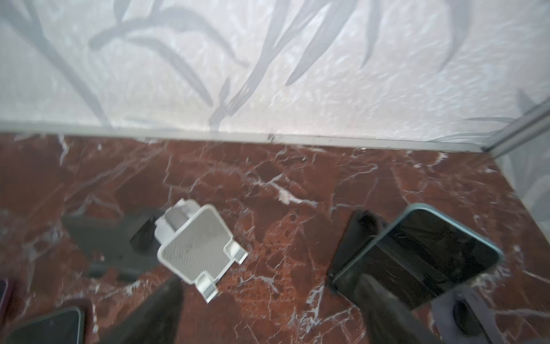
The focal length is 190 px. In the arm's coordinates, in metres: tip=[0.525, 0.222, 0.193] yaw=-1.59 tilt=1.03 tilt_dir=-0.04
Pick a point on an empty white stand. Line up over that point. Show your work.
Empty white stand: at (197, 247)
Where the gripper would land: (259, 296)
Error right in the image: about -0.068 m
Error up in the image: about 0.040 m
Image right, in the arm's axes = (cos(yaw), sin(yaw)) = (cos(-1.59), sin(-1.59)) = (-0.019, -1.000)
Image up, in the arm's axes = (-sin(yaw), cos(yaw)) = (1.000, -0.019)
Move = error right * image right + error up * image up = -0.068 * (-0.019, -1.000) + 0.040 * (1.000, -0.019) = (0.041, 0.067) m
Goal = tip + move = (0.525, 0.222) + (0.041, 0.067) = (0.566, 0.289) m
Distance to move = sqrt(0.041^2 + 0.067^2) = 0.079 m
Lined up already (within 0.02 m)? 0.079 >= 0.02, so no
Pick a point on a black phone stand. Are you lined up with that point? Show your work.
Black phone stand: at (357, 235)
Where the gripper would land: (259, 296)
Error right in the image: about 0.144 m
Error up in the image: about 0.073 m
Image right, in the arm's axes = (cos(yaw), sin(yaw)) = (cos(-1.59), sin(-1.59)) = (-0.019, -1.000)
Image up, in the arm's axes = (-sin(yaw), cos(yaw)) = (1.000, -0.019)
Move = error right * image right + error up * image up = 0.144 * (-0.019, -1.000) + 0.073 * (1.000, -0.019) = (0.070, -0.145) m
Goal = tip + move = (0.525, 0.222) + (0.070, -0.145) = (0.595, 0.077) m
Distance to move = sqrt(0.070^2 + (-0.145)^2) = 0.161 m
Lined up (within 0.02 m)? 0.161 >= 0.02, so no
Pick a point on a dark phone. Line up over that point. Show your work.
Dark phone: at (431, 256)
Where the gripper would land: (259, 296)
Error right in the image: about 0.149 m
Error up in the image: about 0.025 m
Image right, in the arm's axes = (cos(yaw), sin(yaw)) = (cos(-1.59), sin(-1.59)) = (-0.019, -1.000)
Image up, in the arm's axes = (-sin(yaw), cos(yaw)) = (1.000, -0.019)
Move = error right * image right + error up * image up = 0.149 * (-0.019, -1.000) + 0.025 * (1.000, -0.019) = (0.022, -0.149) m
Goal = tip + move = (0.525, 0.222) + (0.022, -0.149) = (0.547, 0.073) m
Distance to move = sqrt(0.022^2 + (-0.149)^2) = 0.151 m
Lined up already (within 0.02 m)? 0.151 >= 0.02, so no
